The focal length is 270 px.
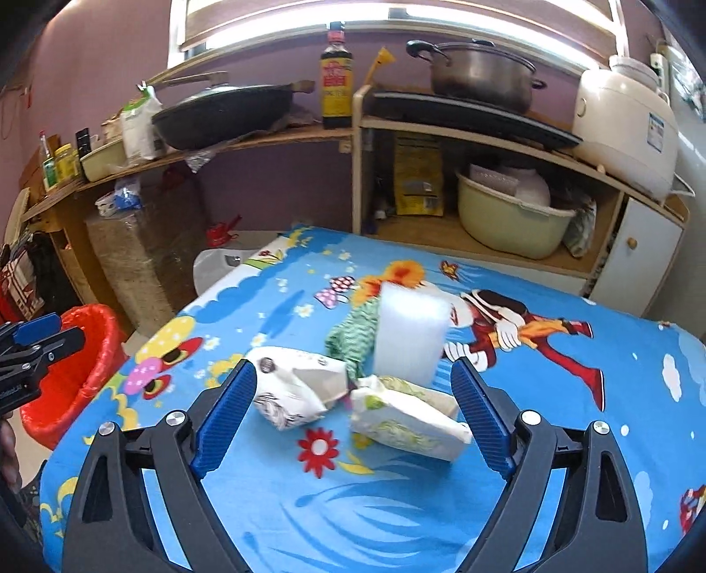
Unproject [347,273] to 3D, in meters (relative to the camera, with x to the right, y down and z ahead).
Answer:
(-0.010, -0.023, 0.363)

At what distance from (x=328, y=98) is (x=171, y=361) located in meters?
0.512

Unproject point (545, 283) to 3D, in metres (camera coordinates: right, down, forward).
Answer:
(0.369, -0.015, 0.435)

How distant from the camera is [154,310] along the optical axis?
73.6cm

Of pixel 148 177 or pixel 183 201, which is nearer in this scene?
pixel 148 177

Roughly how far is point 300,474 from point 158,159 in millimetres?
710

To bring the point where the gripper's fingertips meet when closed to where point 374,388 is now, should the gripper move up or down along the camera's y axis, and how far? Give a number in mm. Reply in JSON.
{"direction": "down", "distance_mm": 29}

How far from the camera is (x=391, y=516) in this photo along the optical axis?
0.140m

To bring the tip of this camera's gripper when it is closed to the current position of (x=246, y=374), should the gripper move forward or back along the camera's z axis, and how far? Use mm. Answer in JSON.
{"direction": "back", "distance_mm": 28}

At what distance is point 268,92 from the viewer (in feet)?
1.286

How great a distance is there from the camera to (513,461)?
0.176 ft

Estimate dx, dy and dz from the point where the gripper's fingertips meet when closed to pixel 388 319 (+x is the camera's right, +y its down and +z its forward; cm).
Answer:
(2.2, -1.6, 6.3)

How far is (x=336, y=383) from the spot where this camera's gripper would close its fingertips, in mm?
86

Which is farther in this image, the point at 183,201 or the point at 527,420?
the point at 183,201

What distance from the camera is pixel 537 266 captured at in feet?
1.397

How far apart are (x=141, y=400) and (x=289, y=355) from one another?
0.175 m

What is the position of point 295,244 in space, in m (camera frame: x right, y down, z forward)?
(-0.095, -0.074, 0.424)

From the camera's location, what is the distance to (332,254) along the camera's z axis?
40.1 centimetres

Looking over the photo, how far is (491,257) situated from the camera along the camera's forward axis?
442 mm

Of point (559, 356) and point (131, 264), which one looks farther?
point (131, 264)

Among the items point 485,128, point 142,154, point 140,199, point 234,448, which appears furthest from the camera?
point 140,199

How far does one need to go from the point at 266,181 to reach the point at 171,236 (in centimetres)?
33.9

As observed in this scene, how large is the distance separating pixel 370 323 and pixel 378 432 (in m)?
0.101

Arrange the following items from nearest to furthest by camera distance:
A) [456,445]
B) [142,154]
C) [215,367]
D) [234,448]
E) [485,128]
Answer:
[456,445], [234,448], [215,367], [485,128], [142,154]

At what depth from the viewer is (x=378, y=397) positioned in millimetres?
165

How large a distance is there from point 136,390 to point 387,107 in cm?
47.9

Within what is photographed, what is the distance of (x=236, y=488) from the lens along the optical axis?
14.9 cm
